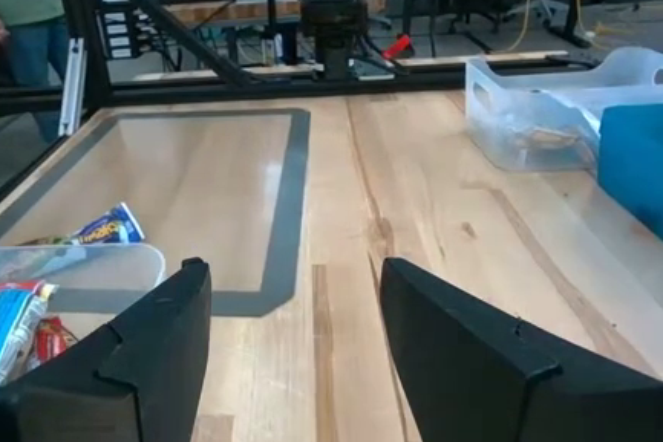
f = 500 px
**The teal bin seen at (657, 158), left or right of the fingertips, and how much, in m? Digits only. Count right as positive.**
0.281

**How much reach is still needed along the approach axis to get level with the teal bin seen at (657, 158), in m? Digits only.**
0.254

